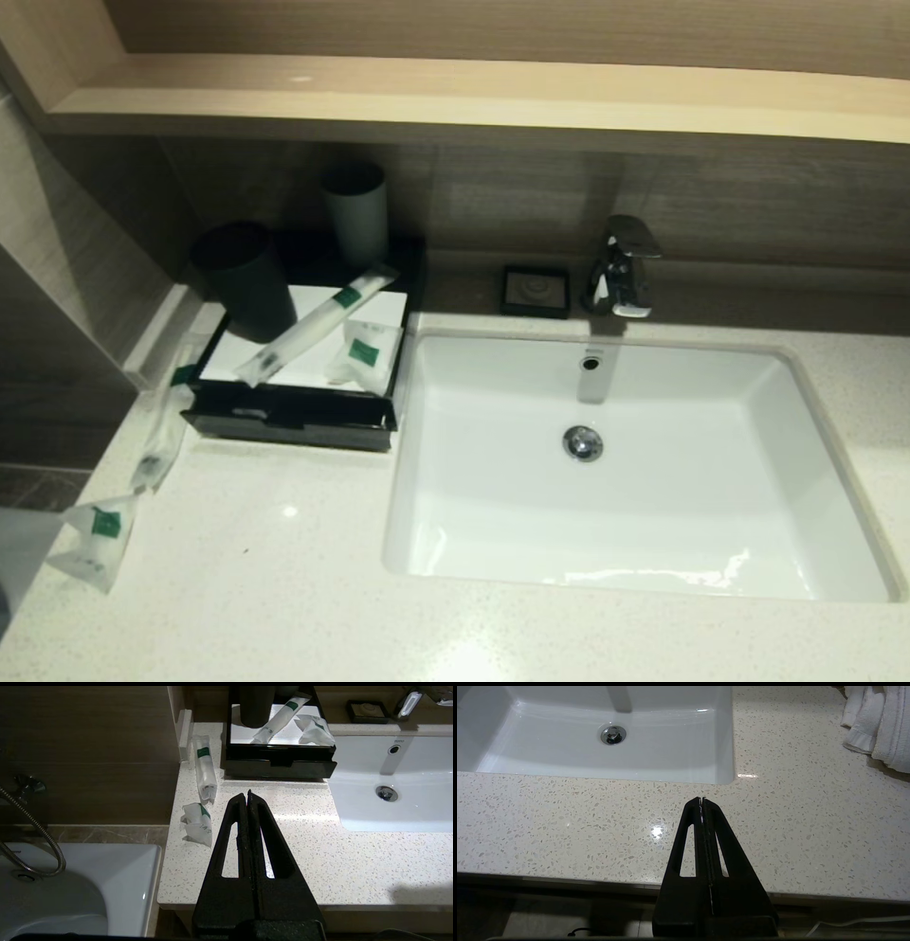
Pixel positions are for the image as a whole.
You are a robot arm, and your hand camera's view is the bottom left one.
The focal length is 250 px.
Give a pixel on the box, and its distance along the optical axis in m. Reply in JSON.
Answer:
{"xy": [278, 767], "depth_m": 0.478}

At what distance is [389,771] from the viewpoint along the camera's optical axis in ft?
2.335

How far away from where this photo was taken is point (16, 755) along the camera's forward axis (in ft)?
1.731

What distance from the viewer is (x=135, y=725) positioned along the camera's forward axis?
0.466 m

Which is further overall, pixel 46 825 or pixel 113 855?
pixel 46 825

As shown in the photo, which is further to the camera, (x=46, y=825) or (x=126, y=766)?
(x=46, y=825)

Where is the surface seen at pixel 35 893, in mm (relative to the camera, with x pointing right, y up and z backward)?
(-612, -258, -777)

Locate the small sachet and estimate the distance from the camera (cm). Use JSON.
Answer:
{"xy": [198, 824], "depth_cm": 40.2}

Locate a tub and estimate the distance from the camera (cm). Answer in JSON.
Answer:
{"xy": [78, 887], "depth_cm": 70.8}

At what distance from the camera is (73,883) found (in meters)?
0.692

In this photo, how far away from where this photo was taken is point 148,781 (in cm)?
59.0

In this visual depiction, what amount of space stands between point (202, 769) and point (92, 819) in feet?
1.391

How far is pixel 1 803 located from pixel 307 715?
730 mm

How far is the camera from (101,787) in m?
0.609

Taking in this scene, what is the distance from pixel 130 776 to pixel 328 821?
1.462 feet

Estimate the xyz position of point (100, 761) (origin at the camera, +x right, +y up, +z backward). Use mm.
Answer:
(-281, 115, -541)

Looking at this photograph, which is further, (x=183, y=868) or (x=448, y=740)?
(x=448, y=740)

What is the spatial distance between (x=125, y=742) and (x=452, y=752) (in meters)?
0.838

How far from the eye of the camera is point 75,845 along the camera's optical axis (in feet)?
2.242

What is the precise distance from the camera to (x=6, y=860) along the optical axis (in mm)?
665
